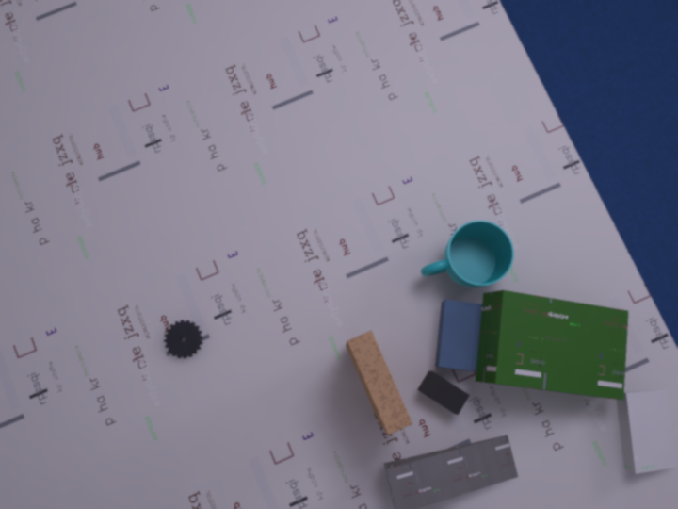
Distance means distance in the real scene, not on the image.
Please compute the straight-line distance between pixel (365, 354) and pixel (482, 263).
21.9 centimetres
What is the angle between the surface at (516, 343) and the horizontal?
15 deg
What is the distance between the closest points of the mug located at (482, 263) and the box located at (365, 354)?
9.0 centimetres
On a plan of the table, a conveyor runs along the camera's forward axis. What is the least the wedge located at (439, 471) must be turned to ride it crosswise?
12 deg
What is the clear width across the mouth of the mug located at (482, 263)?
6.7 centimetres
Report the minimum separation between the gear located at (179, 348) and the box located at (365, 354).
16.1 centimetres
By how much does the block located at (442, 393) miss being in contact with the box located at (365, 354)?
2.8 centimetres
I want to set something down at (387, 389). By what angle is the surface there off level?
0 deg
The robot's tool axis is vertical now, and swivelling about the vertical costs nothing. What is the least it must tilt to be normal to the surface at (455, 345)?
0 deg
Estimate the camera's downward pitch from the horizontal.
80 deg
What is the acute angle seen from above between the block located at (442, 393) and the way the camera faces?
57 deg
